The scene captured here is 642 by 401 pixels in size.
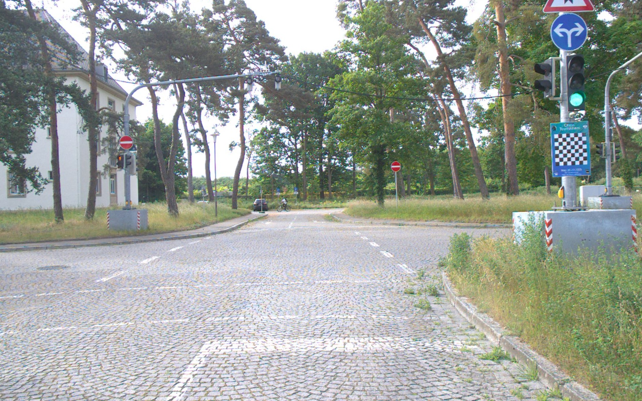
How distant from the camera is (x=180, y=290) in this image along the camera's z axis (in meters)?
9.94

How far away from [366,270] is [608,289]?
6634 mm

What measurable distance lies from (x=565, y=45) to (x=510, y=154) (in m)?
24.8

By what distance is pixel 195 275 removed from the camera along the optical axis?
1183 centimetres

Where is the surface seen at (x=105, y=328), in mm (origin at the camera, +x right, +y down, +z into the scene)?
(-2678, 1520, 7303)

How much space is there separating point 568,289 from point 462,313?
5.72 feet

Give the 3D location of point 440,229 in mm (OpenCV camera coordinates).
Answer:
(5194, 1196, 25454)

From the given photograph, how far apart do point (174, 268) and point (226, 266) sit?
1223 millimetres

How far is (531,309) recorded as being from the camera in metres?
6.33

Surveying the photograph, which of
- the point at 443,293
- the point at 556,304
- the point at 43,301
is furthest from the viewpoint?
the point at 43,301

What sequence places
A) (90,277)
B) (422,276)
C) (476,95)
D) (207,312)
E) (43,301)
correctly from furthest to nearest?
1. (476,95)
2. (90,277)
3. (422,276)
4. (43,301)
5. (207,312)

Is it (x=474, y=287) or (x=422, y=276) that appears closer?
(x=474, y=287)

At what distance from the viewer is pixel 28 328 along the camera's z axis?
7.72 metres

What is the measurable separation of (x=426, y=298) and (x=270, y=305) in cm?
235

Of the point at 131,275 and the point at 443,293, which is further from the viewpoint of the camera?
the point at 131,275

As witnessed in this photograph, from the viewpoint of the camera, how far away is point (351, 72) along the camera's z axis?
40576 mm

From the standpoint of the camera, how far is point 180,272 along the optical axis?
12515mm

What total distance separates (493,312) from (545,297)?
33.7 inches

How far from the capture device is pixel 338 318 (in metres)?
7.30

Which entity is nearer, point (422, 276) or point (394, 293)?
point (394, 293)

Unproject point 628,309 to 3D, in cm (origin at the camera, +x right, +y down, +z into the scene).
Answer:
(263, 88, 501)

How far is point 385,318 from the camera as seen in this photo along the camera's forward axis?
738cm

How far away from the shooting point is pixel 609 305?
17.9 feet
